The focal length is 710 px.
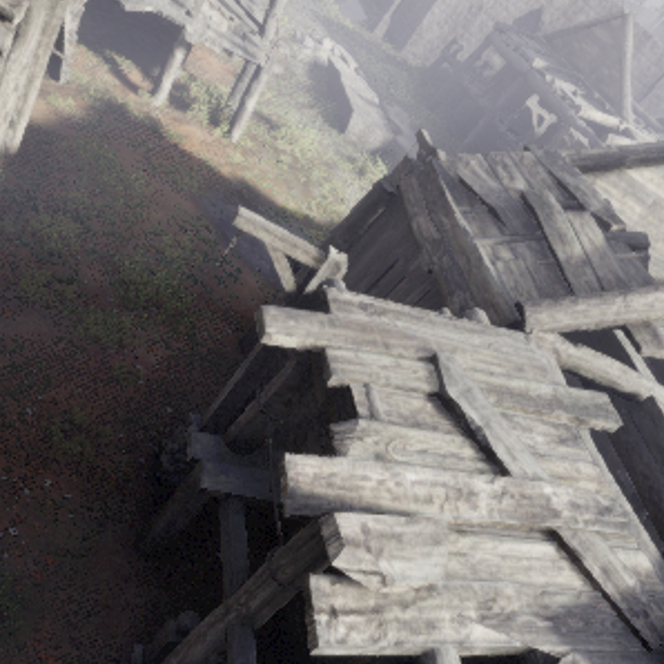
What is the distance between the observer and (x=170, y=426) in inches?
481

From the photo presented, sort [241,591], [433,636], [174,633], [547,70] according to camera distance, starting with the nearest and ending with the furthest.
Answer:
[433,636] < [241,591] < [174,633] < [547,70]

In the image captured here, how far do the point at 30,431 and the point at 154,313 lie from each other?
418 cm

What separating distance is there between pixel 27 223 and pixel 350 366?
952 cm

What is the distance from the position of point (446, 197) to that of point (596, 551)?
657 centimetres

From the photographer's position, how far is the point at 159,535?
9829mm

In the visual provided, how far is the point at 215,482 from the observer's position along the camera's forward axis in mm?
8280

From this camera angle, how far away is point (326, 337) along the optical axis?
6887 millimetres

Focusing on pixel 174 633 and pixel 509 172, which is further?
pixel 509 172

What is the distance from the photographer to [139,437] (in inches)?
459

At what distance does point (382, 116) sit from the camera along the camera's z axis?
29.2 metres

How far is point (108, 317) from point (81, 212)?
2952mm

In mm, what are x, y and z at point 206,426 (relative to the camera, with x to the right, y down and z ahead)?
(-1865, 1454, 10718)

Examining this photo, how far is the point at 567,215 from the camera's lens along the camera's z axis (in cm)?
1065

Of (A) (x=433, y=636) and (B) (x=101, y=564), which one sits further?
(B) (x=101, y=564)

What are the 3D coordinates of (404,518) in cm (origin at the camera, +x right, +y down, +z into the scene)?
(54, 137, 510)

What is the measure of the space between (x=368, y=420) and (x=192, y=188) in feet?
42.9

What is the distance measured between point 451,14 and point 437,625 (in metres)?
41.3

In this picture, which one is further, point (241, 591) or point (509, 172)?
point (509, 172)

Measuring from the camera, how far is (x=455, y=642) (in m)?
4.71

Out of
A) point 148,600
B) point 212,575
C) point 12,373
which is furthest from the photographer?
point 12,373

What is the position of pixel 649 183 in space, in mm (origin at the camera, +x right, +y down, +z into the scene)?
(6061, -2775, 13506)

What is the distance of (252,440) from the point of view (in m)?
8.76
